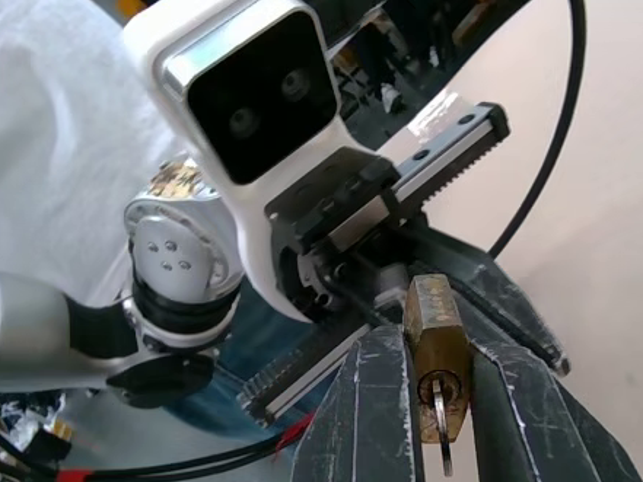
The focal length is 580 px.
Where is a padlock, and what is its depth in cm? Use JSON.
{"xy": [436, 356], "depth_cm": 9.5}
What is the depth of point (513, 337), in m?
0.137
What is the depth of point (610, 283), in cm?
27.0
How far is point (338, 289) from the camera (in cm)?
17.0
